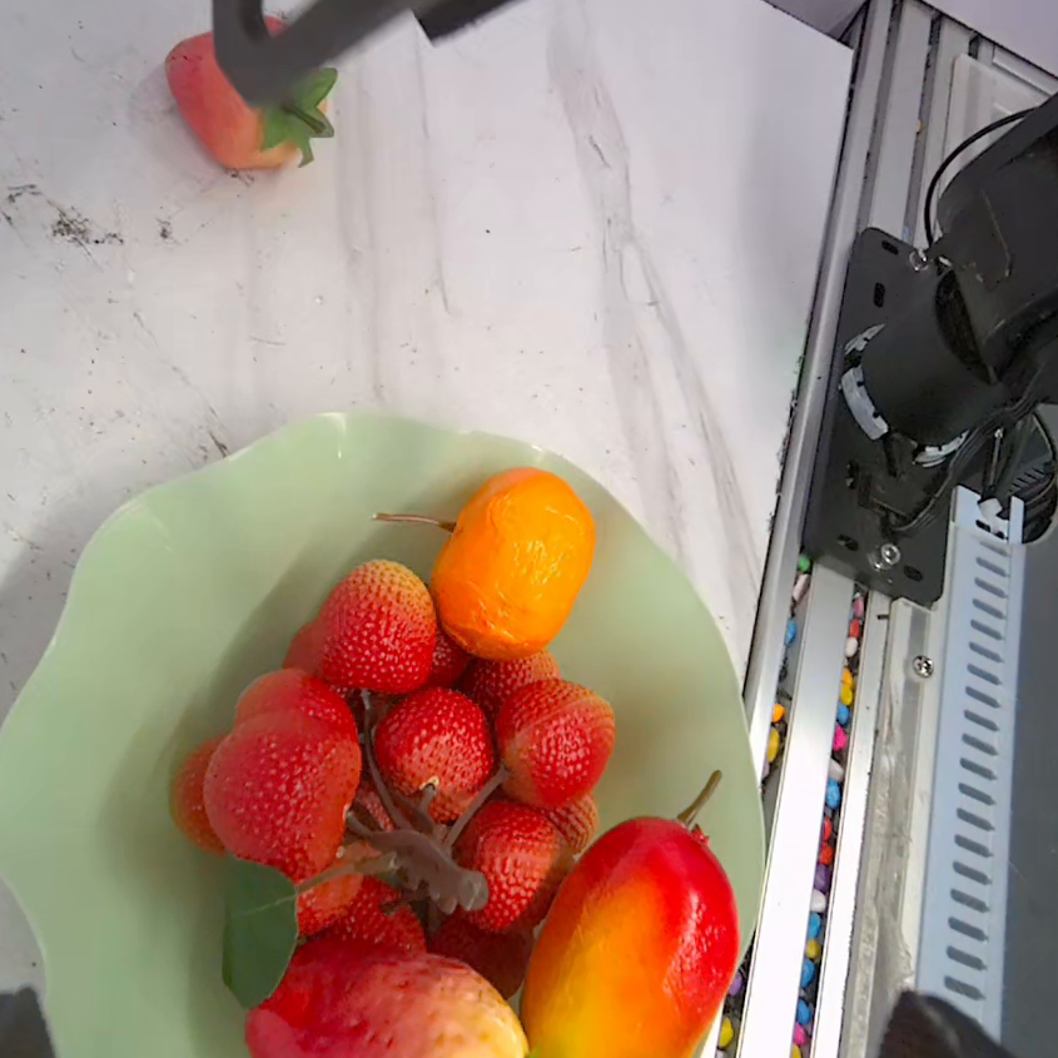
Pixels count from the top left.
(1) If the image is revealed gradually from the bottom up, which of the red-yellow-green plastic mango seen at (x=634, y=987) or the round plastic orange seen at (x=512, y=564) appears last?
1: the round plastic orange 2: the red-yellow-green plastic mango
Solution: 1
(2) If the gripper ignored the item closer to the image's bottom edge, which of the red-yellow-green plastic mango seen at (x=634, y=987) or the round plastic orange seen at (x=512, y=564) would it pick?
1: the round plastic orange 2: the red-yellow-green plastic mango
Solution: 1
